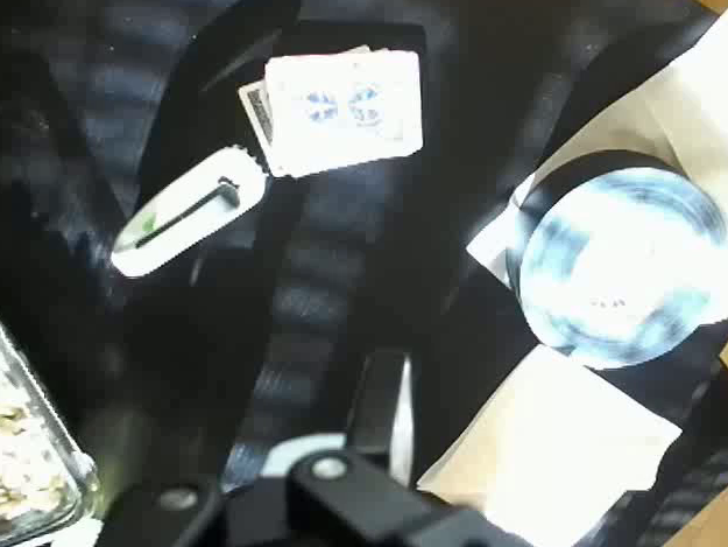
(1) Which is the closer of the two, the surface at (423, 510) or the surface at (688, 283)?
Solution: surface at (423, 510)
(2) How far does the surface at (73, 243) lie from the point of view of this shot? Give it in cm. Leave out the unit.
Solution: 59.8
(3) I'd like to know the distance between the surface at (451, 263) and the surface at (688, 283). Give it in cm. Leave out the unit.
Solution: 17.5
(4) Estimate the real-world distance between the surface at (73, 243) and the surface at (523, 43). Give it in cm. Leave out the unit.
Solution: 32.6
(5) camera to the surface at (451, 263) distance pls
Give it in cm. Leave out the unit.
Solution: 62.6
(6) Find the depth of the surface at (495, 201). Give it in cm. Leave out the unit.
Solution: 60.9
